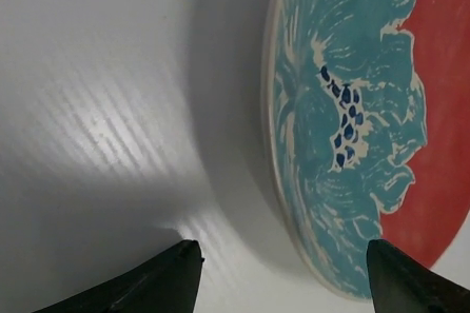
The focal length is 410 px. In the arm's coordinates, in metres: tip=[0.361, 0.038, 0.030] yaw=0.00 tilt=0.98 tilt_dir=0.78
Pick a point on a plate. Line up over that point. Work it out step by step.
Plate: at (388, 37)
Going straight down, the gripper lands at: (240, 233)
Offset right in the image: about 0.087 m
Offset up in the image: about 0.079 m
Image right, in the arm's axes = (cos(yaw), sin(yaw)) = (cos(0.00), sin(0.00)) = (1.000, 0.000)
Image up, in the arm's axes = (-sin(yaw), cos(yaw)) = (0.000, 1.000)
Move = offset right * image right + offset up * image up = 0.087 * (1.000, 0.000) + 0.079 * (0.000, 1.000) = (0.087, 0.079) m
Target = tip + move = (0.361, 0.038) + (0.087, 0.079) = (0.448, 0.117) m
Distance to move = sqrt(0.087^2 + 0.079^2) = 0.118 m
Lined up to begin with (within 0.02 m)? 0.118 >= 0.02, so no
